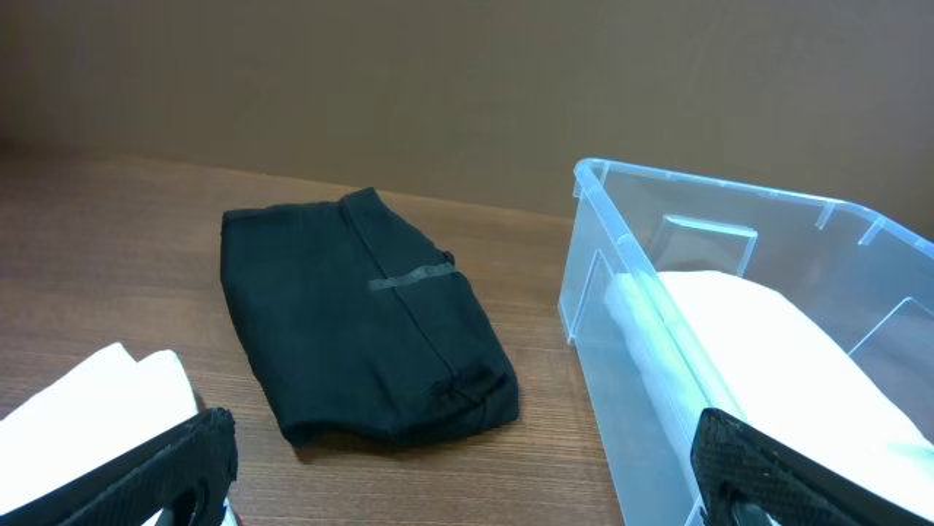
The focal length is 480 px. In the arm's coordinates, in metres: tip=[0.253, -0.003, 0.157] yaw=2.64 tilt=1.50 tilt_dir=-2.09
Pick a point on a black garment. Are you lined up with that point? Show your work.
Black garment: at (381, 363)
Spot straight below the gripper: below the picture
Error right in the picture ≈ -0.032 m
Error up in the picture ≈ 0.158 m
Picture right, in the arm's axes = (cos(yaw), sin(yaw)) = (cos(2.64), sin(2.64)) = (-0.877, 0.481)
Picture up, in the arm's axes = (-sin(yaw), cos(yaw)) = (-0.481, -0.877)
Move = error right × picture right + error up × picture up = -0.032 × (-0.877, 0.481) + 0.158 × (-0.481, -0.877) = (-0.048, -0.154) m
Goal = tip + move = (0.253, -0.003) + (-0.048, -0.154) = (0.205, -0.157) m
Length of the move = √((-0.048)² + (-0.154)²) = 0.161 m
Lined up (within 0.02 m)? 0.161 ≥ 0.02, so no
